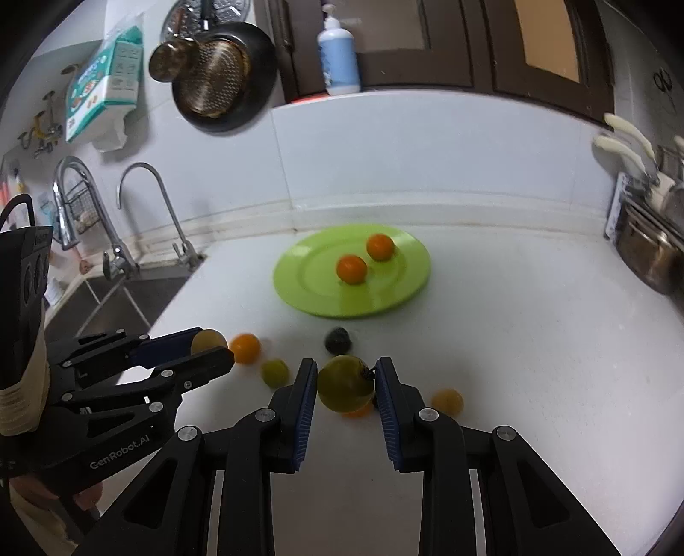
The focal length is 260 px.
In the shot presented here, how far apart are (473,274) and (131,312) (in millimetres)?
642

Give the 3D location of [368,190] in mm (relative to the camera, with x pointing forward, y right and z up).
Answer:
(452, 41, 187)

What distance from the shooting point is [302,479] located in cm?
17.2

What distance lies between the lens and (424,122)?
35.3cm

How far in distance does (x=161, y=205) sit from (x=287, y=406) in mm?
670

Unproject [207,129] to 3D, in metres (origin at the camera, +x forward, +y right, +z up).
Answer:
(0.376, -0.262, 0.311)

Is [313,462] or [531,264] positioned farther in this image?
[531,264]

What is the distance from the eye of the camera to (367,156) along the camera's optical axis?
410mm

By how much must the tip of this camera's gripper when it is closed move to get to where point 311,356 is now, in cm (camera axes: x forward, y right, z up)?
(14.1, -3.7, -3.0)

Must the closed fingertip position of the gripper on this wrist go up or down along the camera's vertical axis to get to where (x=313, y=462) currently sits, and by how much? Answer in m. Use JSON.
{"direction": "down", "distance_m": 0.101}

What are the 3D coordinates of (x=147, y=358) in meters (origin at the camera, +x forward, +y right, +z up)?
(0.132, -0.129, -0.042)

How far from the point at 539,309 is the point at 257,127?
20.87 inches

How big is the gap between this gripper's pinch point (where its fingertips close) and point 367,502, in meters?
0.124

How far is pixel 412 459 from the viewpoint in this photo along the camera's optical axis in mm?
63

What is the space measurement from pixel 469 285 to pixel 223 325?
0.330 metres

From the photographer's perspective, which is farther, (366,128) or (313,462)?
(366,128)

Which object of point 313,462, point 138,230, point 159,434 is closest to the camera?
point 159,434

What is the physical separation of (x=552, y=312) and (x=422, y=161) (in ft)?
1.043

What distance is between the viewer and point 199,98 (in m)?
0.312

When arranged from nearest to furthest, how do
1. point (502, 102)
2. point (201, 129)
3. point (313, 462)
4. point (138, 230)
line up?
1. point (313, 462)
2. point (502, 102)
3. point (201, 129)
4. point (138, 230)

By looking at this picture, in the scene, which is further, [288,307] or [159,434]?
[288,307]

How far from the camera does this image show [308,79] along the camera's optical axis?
0.372m

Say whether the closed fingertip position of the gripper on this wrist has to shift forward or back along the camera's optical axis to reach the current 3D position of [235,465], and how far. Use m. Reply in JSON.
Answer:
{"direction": "back", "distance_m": 0.076}

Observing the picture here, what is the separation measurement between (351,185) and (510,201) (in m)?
0.305

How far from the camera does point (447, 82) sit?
341 millimetres

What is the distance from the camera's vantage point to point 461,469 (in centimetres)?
5.1

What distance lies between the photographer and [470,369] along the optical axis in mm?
230
